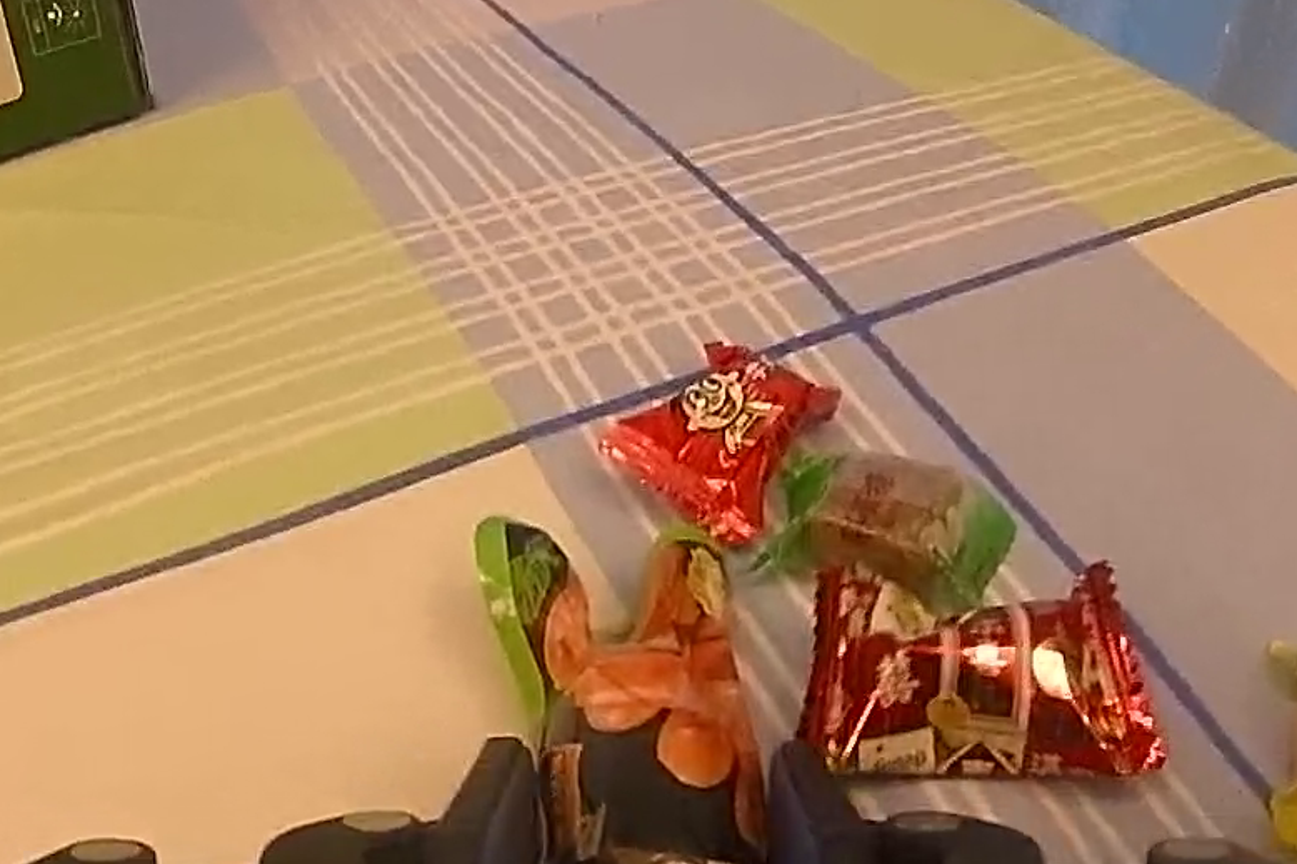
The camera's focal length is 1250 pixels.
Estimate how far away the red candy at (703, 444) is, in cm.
22.7
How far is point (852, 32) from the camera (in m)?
0.366
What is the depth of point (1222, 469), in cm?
22.4
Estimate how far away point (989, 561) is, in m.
0.202
